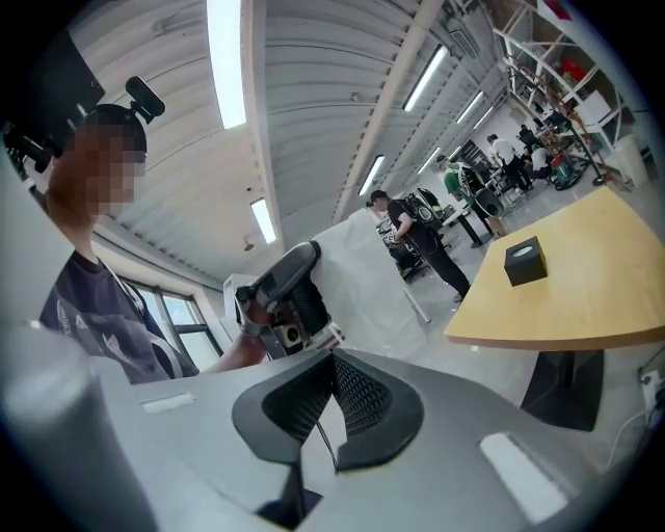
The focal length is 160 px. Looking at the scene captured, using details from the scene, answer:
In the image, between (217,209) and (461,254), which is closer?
(217,209)

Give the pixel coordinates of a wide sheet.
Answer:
[364, 275]

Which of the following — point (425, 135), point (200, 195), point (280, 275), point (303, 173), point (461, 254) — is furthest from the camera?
point (425, 135)

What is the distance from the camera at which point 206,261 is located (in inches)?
98.64

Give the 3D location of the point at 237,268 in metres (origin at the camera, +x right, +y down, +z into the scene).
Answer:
(-2.333, 0.010, 3.520)

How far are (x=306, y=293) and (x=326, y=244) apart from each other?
7.4cm

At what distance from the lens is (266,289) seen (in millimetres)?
194

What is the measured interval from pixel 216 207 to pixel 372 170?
296.9 centimetres

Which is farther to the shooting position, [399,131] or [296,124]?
[399,131]

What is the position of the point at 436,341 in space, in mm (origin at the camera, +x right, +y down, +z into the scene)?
(1100, 772, 1397)

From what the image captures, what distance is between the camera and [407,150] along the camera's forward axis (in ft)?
11.344

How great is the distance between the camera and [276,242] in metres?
3.704

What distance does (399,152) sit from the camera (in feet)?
11.334

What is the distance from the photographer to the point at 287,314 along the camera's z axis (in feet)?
0.704

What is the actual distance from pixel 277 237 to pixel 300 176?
4.682 feet

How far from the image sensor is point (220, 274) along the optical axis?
126.63 inches

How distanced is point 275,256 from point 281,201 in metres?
2.079

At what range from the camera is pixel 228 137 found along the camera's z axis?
1.160 m
